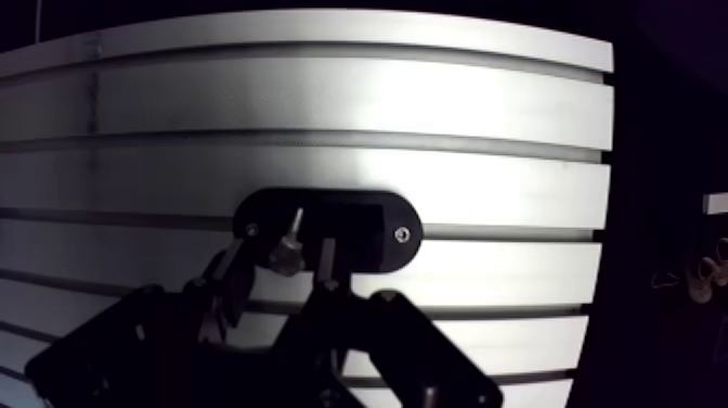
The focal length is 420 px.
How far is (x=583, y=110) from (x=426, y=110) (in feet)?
0.325

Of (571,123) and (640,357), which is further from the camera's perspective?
(640,357)

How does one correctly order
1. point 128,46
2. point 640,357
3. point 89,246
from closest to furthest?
1. point 128,46
2. point 89,246
3. point 640,357

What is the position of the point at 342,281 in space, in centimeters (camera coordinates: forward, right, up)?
(14.2, -0.6, -2.3)

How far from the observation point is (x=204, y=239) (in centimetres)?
23.5

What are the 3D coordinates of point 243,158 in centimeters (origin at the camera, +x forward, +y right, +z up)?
(22.6, -6.5, 3.2)

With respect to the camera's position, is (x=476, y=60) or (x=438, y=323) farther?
(x=438, y=323)

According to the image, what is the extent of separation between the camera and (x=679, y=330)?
1282mm

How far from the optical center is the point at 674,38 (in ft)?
2.023

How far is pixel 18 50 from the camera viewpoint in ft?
0.694

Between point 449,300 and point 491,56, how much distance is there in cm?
14.5

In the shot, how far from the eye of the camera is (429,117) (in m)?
0.221

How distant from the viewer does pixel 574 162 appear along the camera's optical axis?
0.225 metres

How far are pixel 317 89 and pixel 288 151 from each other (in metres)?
0.038

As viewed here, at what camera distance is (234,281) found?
0.146 metres

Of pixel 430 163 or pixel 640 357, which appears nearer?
pixel 430 163

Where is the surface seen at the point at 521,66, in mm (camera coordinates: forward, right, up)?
(221, 96, 88)

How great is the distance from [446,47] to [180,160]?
0.166m

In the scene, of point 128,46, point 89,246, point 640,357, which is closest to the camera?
point 128,46

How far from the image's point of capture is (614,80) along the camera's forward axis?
222mm

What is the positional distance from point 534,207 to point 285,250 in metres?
0.146

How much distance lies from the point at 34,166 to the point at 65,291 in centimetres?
9.3

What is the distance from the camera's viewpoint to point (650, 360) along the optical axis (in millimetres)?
1296
